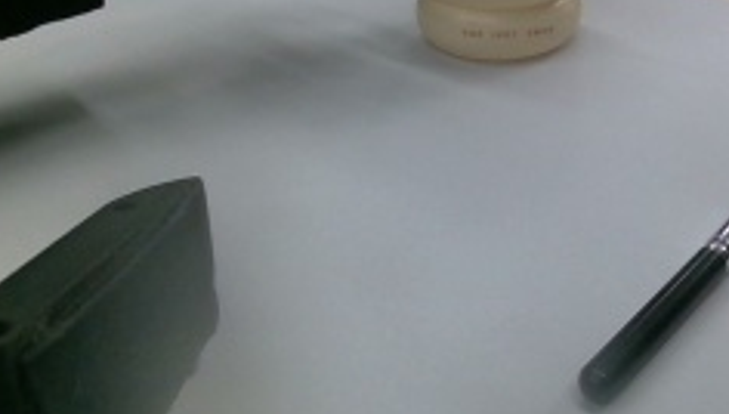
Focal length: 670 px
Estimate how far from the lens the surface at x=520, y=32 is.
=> 36.5 centimeters
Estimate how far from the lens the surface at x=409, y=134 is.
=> 33.2 centimeters
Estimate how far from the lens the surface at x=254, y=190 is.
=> 31.0 centimeters
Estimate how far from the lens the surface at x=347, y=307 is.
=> 24.3 centimeters
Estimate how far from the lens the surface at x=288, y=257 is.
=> 26.9 centimeters
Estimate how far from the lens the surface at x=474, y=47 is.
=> 37.6 centimeters
